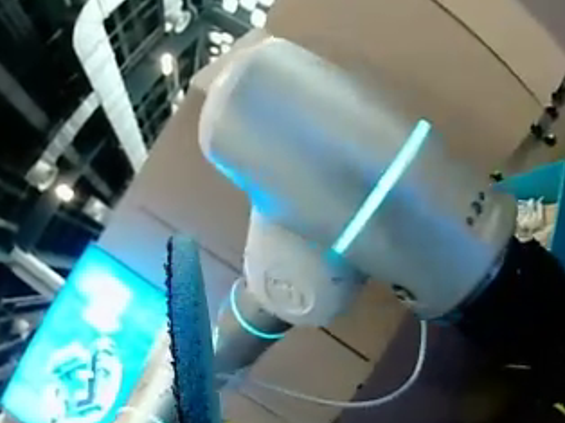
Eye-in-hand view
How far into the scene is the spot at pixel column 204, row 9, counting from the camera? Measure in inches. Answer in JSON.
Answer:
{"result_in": 231.7}
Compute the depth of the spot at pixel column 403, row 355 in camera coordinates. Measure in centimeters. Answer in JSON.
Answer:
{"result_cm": 91.8}
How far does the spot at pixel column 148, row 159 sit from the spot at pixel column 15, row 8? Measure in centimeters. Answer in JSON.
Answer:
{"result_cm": 457.3}
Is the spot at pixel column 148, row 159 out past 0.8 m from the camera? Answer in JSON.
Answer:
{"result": true}
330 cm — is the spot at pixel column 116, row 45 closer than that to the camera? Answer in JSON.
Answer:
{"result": false}
